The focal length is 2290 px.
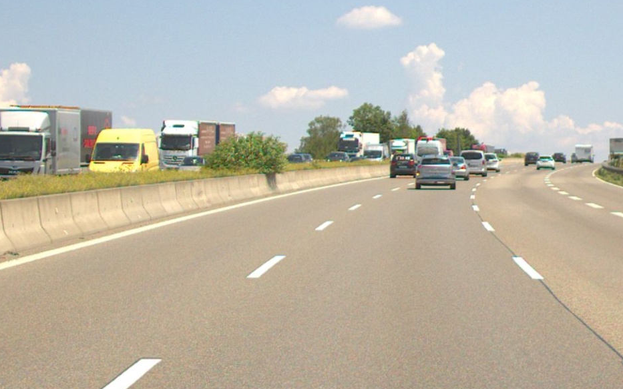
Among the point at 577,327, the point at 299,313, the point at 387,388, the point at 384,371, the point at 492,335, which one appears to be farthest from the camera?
the point at 299,313

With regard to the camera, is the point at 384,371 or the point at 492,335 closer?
the point at 384,371

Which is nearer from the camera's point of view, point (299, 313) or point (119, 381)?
point (119, 381)

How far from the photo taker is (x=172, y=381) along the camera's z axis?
50.9 ft

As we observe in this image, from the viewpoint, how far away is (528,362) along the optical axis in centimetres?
1707

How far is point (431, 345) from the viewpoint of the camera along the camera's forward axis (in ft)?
61.0

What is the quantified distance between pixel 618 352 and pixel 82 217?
79.4ft

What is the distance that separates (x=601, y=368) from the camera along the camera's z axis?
16663 millimetres

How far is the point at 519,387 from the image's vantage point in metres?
15.2

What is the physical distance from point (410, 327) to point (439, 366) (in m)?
3.53

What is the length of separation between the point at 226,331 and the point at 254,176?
2195 inches

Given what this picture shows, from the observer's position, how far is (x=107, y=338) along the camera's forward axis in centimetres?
1896

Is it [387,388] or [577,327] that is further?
[577,327]

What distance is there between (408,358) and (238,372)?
1.79 meters

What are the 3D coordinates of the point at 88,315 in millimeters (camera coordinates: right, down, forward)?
(-2117, 1144, 21864)

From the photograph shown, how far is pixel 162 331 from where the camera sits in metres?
19.9

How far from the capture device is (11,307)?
75.1 feet

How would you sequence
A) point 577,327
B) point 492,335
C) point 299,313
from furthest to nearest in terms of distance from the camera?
1. point 299,313
2. point 577,327
3. point 492,335

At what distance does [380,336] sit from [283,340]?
35.7 inches

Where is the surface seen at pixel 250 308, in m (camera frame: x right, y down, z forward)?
(-0.62, 1.14, 23.08)

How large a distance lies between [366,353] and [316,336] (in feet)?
5.42

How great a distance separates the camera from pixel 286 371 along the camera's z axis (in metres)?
16.3

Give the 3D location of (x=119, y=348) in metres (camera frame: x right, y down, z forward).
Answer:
(-1.52, 1.22, 18.21)
